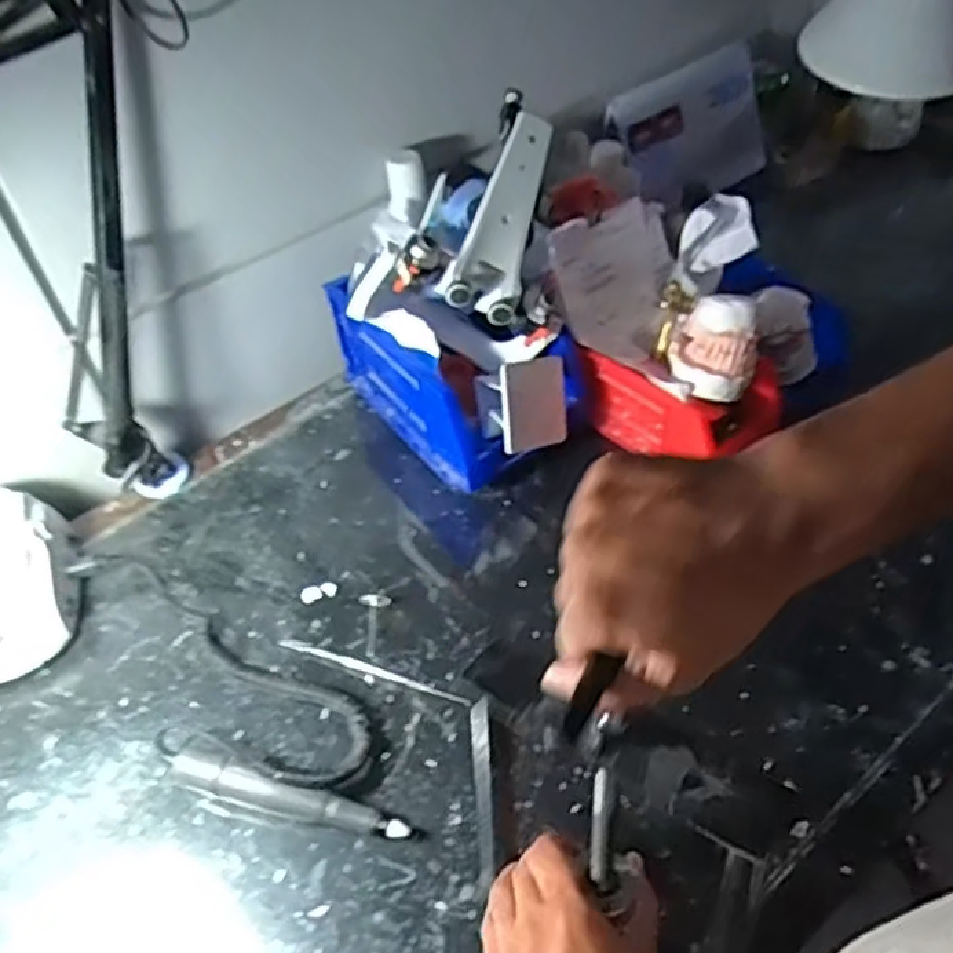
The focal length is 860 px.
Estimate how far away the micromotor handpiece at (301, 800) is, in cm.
57.8
